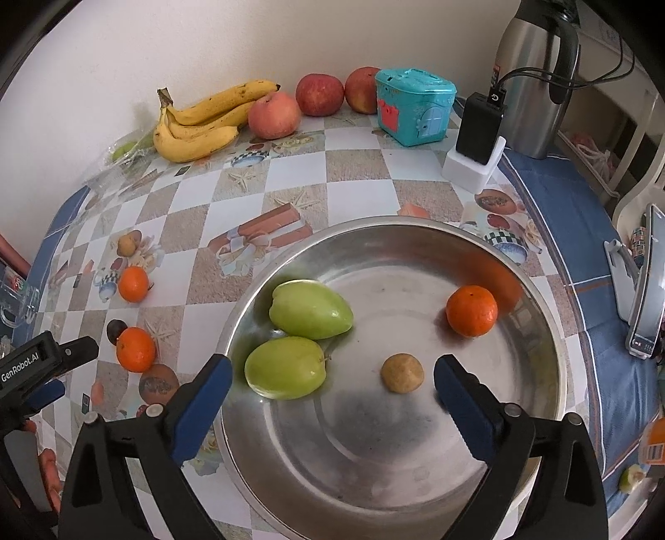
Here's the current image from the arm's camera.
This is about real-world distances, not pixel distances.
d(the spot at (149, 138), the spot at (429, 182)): 18.5 inches
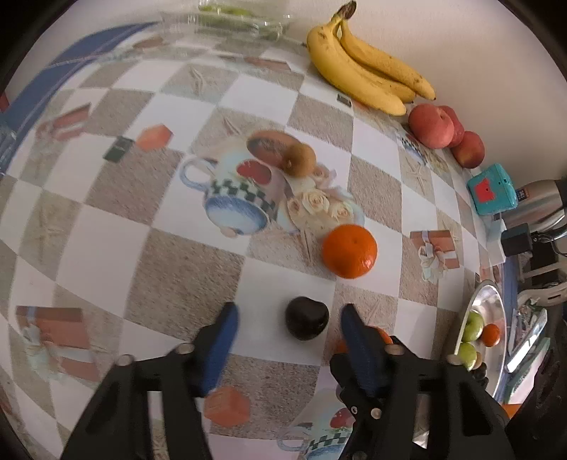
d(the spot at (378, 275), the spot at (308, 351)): 3.2 inches
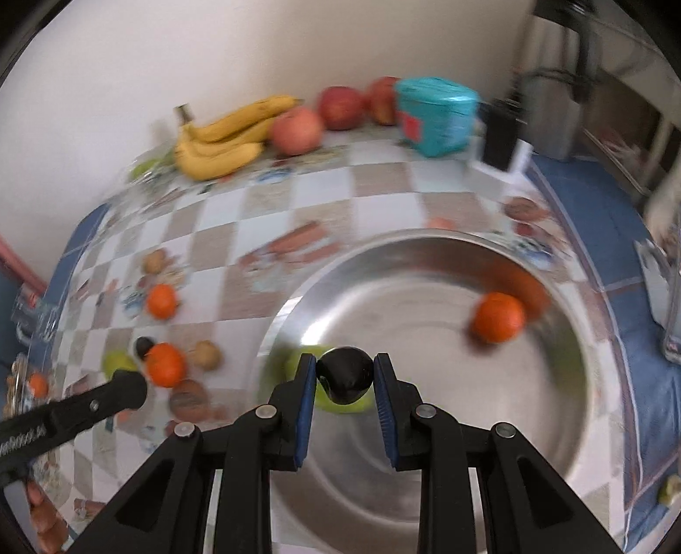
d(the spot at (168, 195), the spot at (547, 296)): 20.6 inches
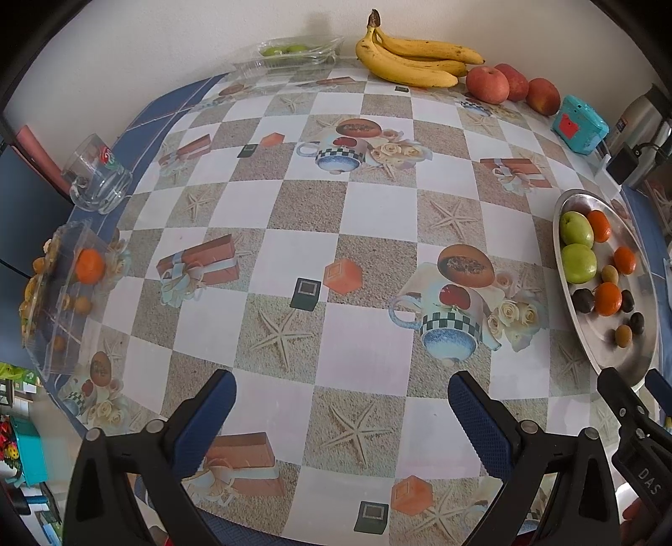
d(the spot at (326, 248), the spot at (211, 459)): 7.9 inches
